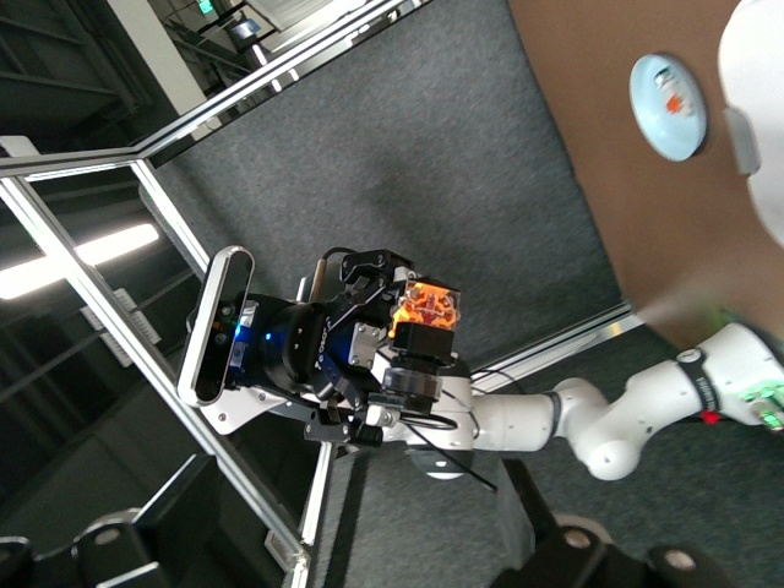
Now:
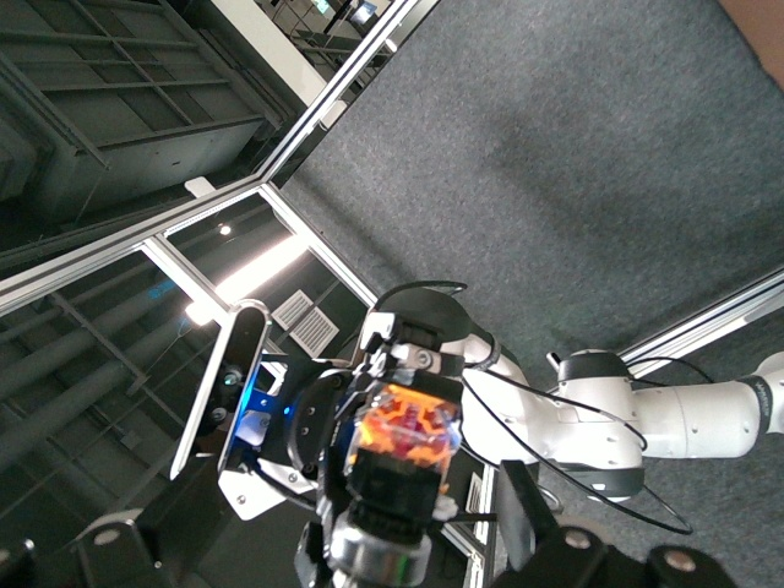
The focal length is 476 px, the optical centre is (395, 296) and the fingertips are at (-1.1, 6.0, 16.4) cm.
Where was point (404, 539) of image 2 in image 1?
[431, 371]
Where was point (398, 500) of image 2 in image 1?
[428, 348]
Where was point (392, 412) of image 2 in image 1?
[419, 299]
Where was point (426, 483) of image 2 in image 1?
[444, 337]
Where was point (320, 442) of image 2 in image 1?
[309, 353]
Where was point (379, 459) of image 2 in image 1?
[415, 327]
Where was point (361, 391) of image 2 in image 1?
[361, 303]
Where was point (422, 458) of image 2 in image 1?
[440, 324]
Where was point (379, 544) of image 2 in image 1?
[417, 373]
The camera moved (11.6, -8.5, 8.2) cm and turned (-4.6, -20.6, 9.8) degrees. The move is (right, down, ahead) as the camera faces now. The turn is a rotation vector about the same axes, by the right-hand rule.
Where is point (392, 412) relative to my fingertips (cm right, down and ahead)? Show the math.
Same point in image 1: (419, 299)
Lens distortion: small
With the camera's turn undone = (419, 299) rotated by (4.6, 20.6, -9.8) degrees = (598, 239)
Disparity in x = 598 − 392 = 206 px
Pixels from centre = 598 − 395 = 203 px
Depth = (focal length × move right − pixels from centre × move ahead) / disparity = (476 × 11.6 − 203 × 8.2) / 206 = (5521.6 − 1664.6) / 206 = 3857 / 206 = 18.7 cm
Right of the camera = (x − centre x) × depth / focal length = (392 − 395) × 18.7 / 476 = -0.1 cm
Down from the camera = (y − centre y) × depth / focal length = (412 − 296) × 18.7 / 476 = 4.6 cm
Offset = (right, down, depth) − fingertips = (-0.1, 4.6, 18.7) − (-1.1, 6.0, 16.4) = (1.0, -1.4, 2.3) cm
Between the fingers? no
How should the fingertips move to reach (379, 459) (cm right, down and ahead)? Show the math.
Same point in image 1: (415, 327)
Lens distortion: small
With the camera's turn undone = (415, 327) rotated by (4.6, 20.6, -9.8) degrees = (598, 270)
Disparity in x = 598 − 379 = 219 px
Pixels from centre = 598 − 395 = 203 px
Depth = (focal length × move right − pixels from centre × move ahead) / disparity = (476 × 11.6 − 203 × 8.2) / 219 = (5521.6 − 1664.6) / 219 = 3857 / 219 = 17.6 cm
Right of the camera = (x − centre x) × depth / focal length = (379 − 395) × 17.6 / 476 = -0.6 cm
Down from the camera = (y − centre y) × depth / focal length = (459 − 296) × 17.6 / 476 = 6.0 cm
Offset = (right, down, depth) − fingertips = (-0.6, 6.0, 17.6) − (-1.1, 6.0, 16.4) = (0.5, 0.0, 1.2) cm
Between the fingers? maybe
